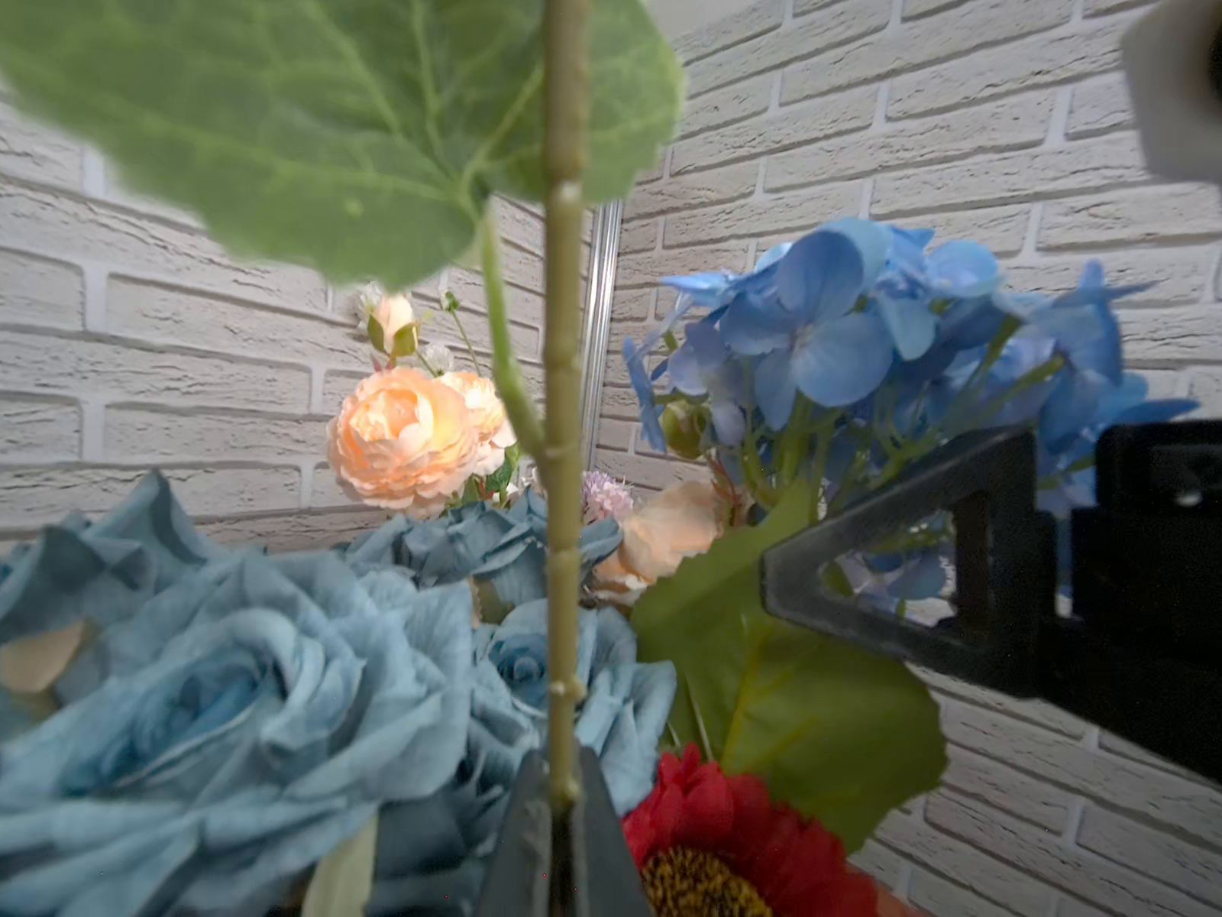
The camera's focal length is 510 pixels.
Looking at the picture, what's the actual width of the orange-yellow fabric flower seen at (402,431)? I need it in mm. Use a full sentence.
Answer:
The orange-yellow fabric flower seen at (402,431) has a width of 74 millimeters.
